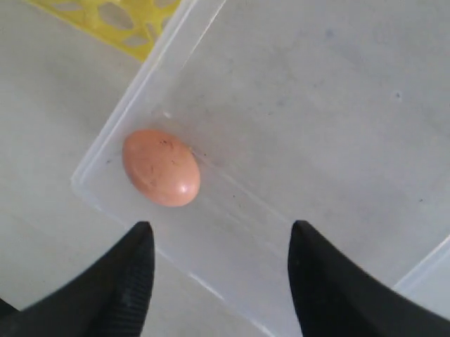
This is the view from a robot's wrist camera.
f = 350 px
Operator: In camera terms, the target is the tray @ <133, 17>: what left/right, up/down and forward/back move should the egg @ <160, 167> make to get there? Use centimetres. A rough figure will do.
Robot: left: 2 centimetres, then up: 10 centimetres, then forward: 3 centimetres
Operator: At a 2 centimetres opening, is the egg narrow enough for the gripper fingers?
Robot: no
